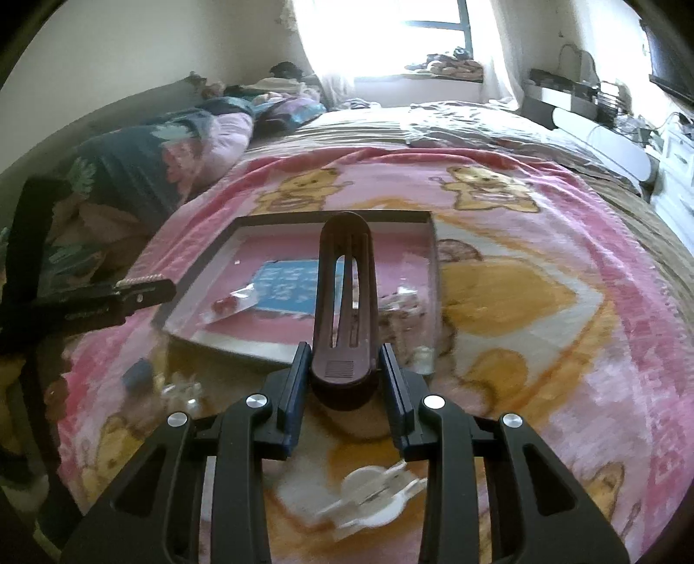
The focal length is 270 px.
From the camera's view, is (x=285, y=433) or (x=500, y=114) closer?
(x=285, y=433)

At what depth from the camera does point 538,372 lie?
0.180 meters

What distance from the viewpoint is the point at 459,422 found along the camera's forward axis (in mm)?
63

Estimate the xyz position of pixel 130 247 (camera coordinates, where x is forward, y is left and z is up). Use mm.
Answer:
(500, 533, 93)

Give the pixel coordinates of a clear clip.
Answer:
[182,391]

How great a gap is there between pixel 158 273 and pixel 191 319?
0.188m

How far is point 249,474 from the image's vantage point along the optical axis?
46 millimetres

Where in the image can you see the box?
(430,243)

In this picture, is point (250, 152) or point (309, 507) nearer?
point (309, 507)

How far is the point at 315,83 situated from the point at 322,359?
266.2 cm

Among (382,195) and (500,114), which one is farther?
(500,114)

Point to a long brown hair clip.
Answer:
(345, 304)

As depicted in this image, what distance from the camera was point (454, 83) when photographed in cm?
188.8

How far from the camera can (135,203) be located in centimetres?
40.5

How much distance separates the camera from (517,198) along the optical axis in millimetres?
385

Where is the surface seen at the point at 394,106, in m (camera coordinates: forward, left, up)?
(2.180, -0.494, 1.776)

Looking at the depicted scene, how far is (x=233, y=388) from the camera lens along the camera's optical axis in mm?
220

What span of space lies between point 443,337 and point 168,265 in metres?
0.459

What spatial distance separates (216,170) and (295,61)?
2239 millimetres

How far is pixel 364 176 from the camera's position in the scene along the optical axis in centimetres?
52.0
